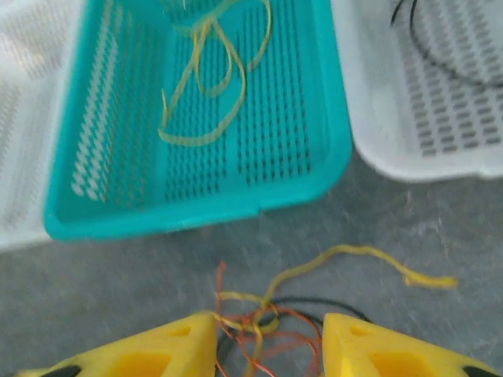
Sideways distance, fingertips to the white basket at pixel (424, 126)? Reply in plain English. For the fingers to line up with the white basket at pixel (424, 126), the hand should shift 13 centimeters to the right.
How far is the teal basket at pixel (123, 183) laterally from where the fingertips are? Reply in plain English. The side offset from the fingertips to the teal basket at pixel (123, 183) works out to 15 centimeters to the left.
What's the remaining forward stroke to the teal basket at pixel (123, 183)? Reply in plain English. The remaining forward travel before the fingers are even with the teal basket at pixel (123, 183) is 26 centimeters.
How far away along the pointing direction is the white basket at pixel (424, 126) from the gripper fingertips? Reply in plain English. The white basket at pixel (424, 126) lies ahead of the gripper tips, along the gripper axis, by 22 centimeters.
